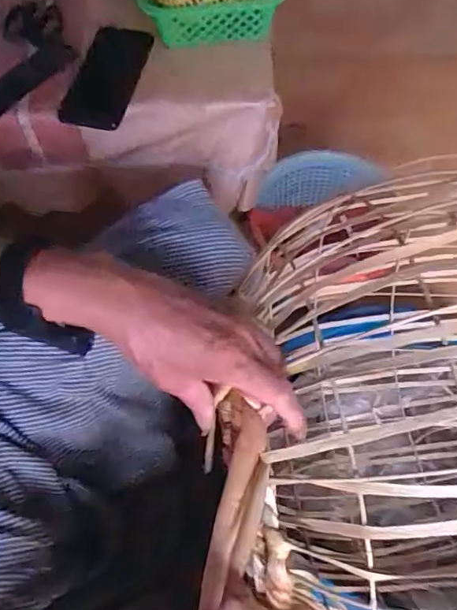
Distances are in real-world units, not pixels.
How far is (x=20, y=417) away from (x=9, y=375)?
0.039 m

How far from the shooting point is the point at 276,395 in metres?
0.359

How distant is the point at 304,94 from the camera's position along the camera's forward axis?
1190mm

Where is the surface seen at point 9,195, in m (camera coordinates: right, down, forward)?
(-0.322, -0.160, 0.767)

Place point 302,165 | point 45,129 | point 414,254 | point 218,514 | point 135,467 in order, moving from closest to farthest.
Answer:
point 218,514
point 135,467
point 45,129
point 414,254
point 302,165

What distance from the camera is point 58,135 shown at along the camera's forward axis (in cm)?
65.1

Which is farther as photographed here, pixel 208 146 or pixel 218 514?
pixel 208 146

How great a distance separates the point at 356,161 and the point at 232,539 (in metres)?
0.655

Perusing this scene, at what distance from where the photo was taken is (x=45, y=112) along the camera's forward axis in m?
0.624

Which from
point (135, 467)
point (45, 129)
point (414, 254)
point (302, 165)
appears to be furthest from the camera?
point (302, 165)

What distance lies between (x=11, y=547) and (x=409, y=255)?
0.605 m

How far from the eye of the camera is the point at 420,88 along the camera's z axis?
1.133 m

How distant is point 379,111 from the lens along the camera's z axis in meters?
1.154

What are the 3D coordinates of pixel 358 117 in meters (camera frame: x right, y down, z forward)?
(0.296, -0.417, 1.164)

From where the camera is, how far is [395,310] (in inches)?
30.65

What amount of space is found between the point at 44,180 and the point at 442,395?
0.700 meters

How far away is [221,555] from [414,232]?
20.65 inches

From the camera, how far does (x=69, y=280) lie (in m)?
0.354

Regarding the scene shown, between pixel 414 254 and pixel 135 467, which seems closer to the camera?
pixel 135 467

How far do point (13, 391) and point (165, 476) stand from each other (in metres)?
0.231

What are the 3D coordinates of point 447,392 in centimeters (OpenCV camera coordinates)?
(35.7, 14.4, 81.2)

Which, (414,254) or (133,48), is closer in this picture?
(133,48)

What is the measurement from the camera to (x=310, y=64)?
1.197 m
